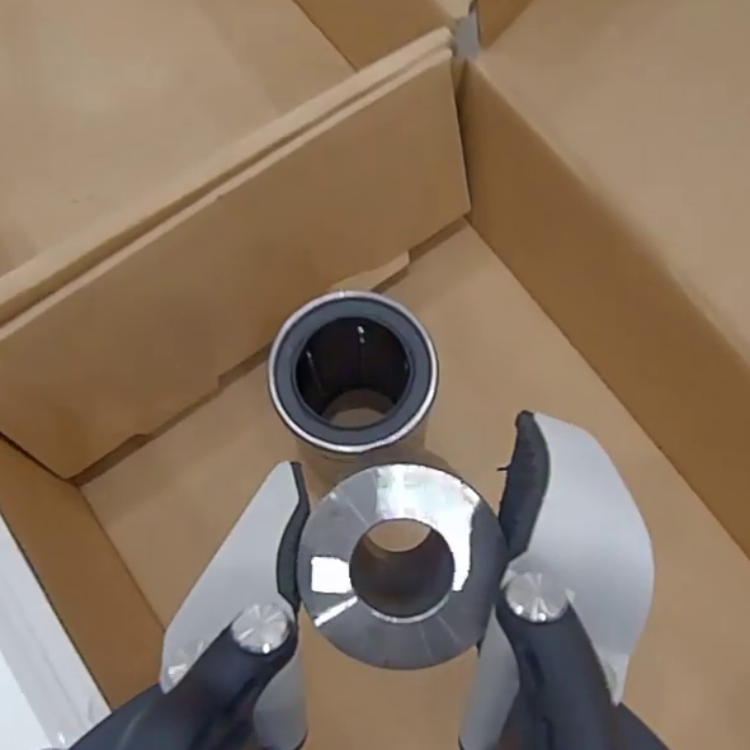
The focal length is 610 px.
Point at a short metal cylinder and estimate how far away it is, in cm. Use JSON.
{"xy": [354, 363], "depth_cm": 20.9}
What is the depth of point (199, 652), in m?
0.09
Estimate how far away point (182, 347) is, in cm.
22.5
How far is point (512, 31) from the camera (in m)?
0.19
